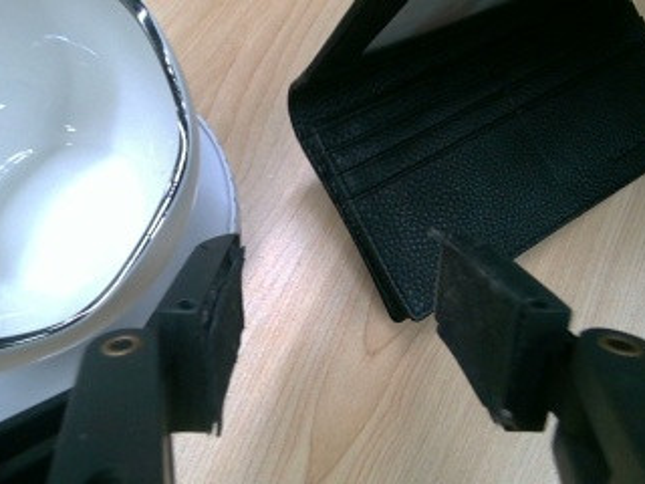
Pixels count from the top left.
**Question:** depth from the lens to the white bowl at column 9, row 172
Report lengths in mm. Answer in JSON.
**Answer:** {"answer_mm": 180}

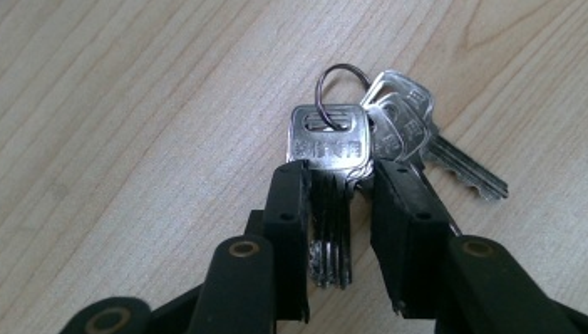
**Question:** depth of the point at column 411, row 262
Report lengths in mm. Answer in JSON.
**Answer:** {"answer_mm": 72}

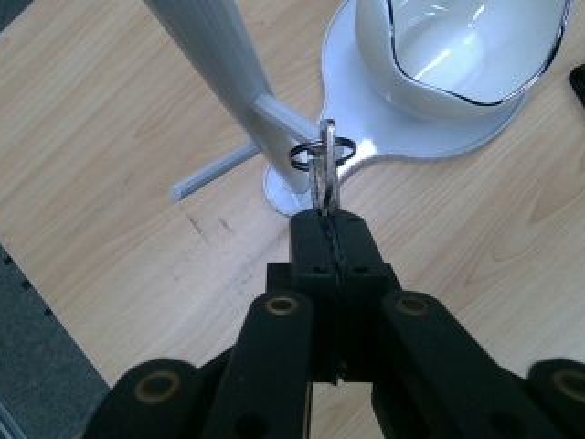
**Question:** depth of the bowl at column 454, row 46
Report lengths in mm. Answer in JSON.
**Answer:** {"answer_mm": 320}

